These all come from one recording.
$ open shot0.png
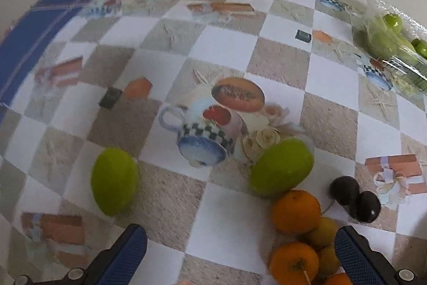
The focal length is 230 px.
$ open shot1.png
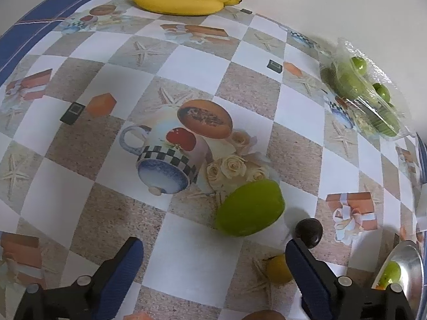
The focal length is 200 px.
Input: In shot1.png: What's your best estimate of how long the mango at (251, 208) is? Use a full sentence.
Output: Tip to tip, the mango at (251, 208) measures about 5.3 centimetres.
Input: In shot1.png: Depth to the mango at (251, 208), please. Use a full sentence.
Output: From the lens, the mango at (251, 208) is about 13.4 centimetres away.
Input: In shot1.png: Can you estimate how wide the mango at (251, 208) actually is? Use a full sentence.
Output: To fit around the mango at (251, 208), the fingers should spread 3.5 centimetres.
